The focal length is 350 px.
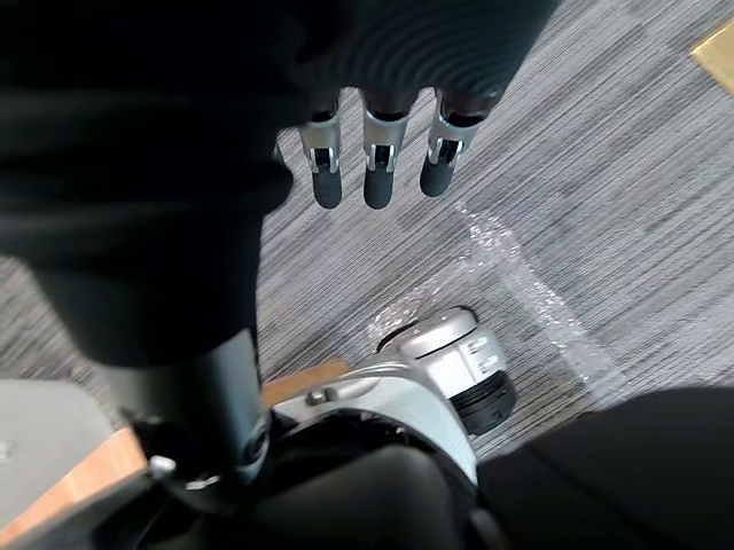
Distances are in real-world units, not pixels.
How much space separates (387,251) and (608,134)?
1.461ft

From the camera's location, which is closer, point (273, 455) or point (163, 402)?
point (163, 402)

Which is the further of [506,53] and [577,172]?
[577,172]

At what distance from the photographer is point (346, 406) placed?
0.536 ft

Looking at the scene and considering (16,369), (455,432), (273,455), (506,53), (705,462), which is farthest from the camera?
(16,369)

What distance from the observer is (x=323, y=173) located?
0.551 feet

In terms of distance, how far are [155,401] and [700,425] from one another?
0.319 feet

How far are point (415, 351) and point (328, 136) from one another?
0.224 meters

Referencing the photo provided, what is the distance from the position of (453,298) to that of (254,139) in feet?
2.088

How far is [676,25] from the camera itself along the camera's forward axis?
0.596m

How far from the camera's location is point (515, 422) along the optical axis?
24.55 inches

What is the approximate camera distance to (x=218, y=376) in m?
0.071

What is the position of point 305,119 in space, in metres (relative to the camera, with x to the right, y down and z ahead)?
(-0.009, -0.031, 0.063)

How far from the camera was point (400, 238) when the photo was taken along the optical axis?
691 mm

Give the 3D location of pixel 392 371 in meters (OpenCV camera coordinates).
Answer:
(0.025, 0.058, 0.243)

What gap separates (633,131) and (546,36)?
9.56 inches

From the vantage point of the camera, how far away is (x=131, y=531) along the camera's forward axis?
0.085 m

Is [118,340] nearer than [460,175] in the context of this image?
Yes

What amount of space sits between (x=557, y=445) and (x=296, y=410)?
118 mm

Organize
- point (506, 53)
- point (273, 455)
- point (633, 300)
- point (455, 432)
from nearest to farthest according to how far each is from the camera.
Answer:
point (506, 53) → point (273, 455) → point (455, 432) → point (633, 300)

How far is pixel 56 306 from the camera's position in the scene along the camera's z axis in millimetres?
60

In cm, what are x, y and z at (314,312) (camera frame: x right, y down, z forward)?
(-8.9, 4.9, 71.9)

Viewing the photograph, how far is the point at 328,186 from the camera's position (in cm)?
18.1
